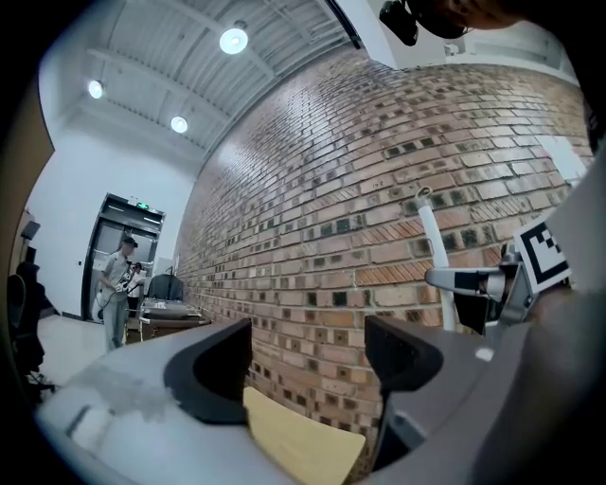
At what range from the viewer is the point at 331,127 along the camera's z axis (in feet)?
2.054

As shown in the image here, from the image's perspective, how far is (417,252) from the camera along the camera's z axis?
32.7cm

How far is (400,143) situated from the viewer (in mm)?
405

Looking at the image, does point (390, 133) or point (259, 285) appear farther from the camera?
point (259, 285)

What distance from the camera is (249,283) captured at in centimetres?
69.7

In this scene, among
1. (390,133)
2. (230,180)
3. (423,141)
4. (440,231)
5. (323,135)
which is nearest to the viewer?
(440,231)

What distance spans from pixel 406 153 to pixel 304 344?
29.89 inches

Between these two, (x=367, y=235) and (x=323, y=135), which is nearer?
(x=367, y=235)

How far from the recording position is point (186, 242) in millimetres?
2105

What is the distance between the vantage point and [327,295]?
450 mm

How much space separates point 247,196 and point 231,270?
1.709 feet

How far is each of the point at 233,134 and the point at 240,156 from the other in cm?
171.3

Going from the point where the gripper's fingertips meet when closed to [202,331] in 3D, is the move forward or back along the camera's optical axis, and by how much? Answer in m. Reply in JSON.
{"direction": "back", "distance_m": 0.039}

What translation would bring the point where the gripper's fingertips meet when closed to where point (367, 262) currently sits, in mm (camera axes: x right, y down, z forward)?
(168, -4, 290)

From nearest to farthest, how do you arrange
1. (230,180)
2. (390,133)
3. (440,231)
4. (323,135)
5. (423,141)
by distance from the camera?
1. (440,231)
2. (423,141)
3. (390,133)
4. (323,135)
5. (230,180)

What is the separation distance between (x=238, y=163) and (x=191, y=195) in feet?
10.517

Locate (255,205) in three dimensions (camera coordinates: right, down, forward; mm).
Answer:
(-329, -256, 845)

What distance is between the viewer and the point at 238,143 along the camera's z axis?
5.428ft

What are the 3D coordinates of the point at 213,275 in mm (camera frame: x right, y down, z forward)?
(-750, 233, 1006)

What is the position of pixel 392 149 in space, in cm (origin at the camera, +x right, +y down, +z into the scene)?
(31.0, -35.5, 41.9)

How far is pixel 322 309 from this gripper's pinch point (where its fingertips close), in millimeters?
373

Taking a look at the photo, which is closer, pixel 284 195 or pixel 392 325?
pixel 392 325

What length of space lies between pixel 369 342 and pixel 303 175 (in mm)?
699

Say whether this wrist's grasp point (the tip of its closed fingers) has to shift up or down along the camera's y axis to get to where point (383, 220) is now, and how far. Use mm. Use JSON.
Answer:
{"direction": "up", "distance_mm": 131}

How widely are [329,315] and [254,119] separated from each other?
2548mm

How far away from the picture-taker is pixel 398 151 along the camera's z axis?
1.329 feet

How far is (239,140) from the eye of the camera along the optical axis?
168.9 cm
